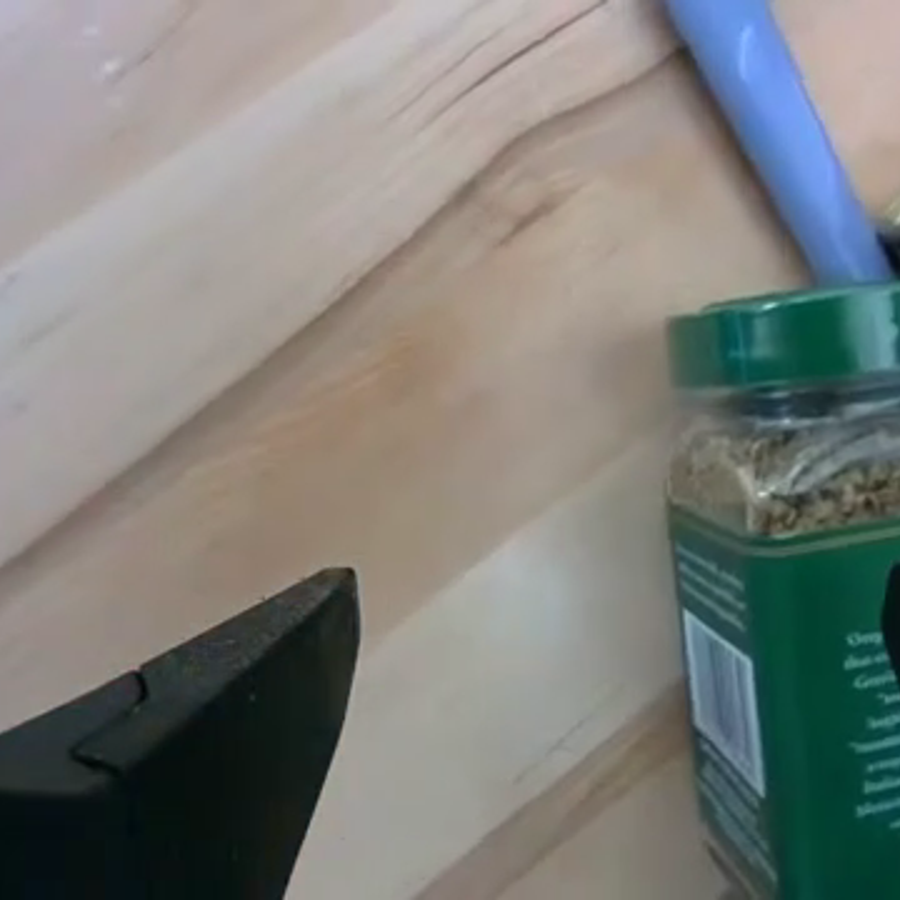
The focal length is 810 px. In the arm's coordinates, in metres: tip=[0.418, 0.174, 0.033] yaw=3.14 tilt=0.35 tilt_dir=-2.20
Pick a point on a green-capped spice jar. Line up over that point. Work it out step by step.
Green-capped spice jar: pixel (826, 478)
Spot straight below the gripper: (560, 545)
Offset right in the image ≈ 0.030 m
Offset up in the image ≈ 0.016 m
Image right, in the arm's axes = (cos(yaw), sin(yaw)) = (cos(3.14), sin(3.14)) = (-1.000, 0.002)
Image up, in the arm's axes = (-sin(yaw), cos(yaw)) = (-0.002, -1.000)
Move = offset right * image right + offset up * image up = 0.030 * (-1.000, 0.002) + 0.016 * (-0.002, -1.000) = (-0.030, -0.016) m
Goal = tip + move = (0.418, 0.174) + (-0.030, -0.016) = (0.388, 0.158) m
Distance to move = sqrt((-0.030)^2 + (-0.016)^2) = 0.034 m
Lined up to begin with (within 0.02 m)? 0.034 >= 0.02, so no
